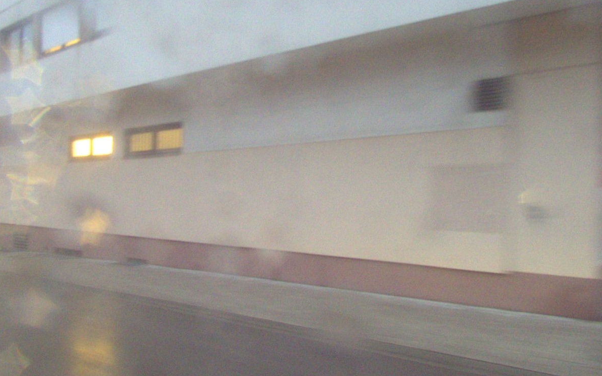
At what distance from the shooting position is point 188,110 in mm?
10584

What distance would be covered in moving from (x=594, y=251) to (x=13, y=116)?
583 inches

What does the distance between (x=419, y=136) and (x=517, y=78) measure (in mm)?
1439

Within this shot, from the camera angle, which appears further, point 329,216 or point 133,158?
point 133,158

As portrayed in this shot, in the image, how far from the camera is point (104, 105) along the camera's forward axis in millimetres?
12512

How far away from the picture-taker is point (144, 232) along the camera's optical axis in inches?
446

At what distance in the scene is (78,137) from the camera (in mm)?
13254

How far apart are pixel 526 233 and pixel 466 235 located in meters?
0.74

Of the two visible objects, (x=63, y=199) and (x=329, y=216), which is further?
(x=63, y=199)

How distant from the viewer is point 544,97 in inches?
260

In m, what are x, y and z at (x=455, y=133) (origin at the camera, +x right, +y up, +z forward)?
(2.12, 0.73, 7.24)

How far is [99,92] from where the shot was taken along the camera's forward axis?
1112 cm

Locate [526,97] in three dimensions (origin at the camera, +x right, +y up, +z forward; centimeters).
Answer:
(284, 111, 673)

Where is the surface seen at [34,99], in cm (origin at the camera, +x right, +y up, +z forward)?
(-708, 230, 1295)

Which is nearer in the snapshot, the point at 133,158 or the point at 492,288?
the point at 492,288

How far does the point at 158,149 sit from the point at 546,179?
310 inches

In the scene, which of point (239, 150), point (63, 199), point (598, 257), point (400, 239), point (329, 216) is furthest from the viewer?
point (63, 199)

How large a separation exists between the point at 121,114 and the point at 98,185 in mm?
1931

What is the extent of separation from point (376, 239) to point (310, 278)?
141cm

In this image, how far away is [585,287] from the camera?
6270 millimetres

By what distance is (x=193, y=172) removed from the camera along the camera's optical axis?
1042 cm

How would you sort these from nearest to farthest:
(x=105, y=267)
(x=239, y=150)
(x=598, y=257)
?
(x=598, y=257) < (x=239, y=150) < (x=105, y=267)

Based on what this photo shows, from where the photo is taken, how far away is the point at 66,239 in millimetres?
13494
